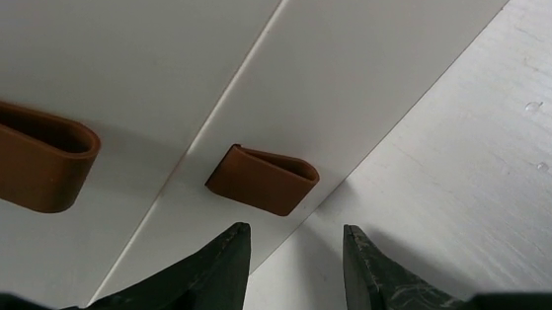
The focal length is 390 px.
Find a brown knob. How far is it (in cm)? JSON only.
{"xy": [49, 150], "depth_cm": 7.9}
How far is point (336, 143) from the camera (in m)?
0.147
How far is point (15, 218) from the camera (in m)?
0.106
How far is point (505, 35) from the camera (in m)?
0.129
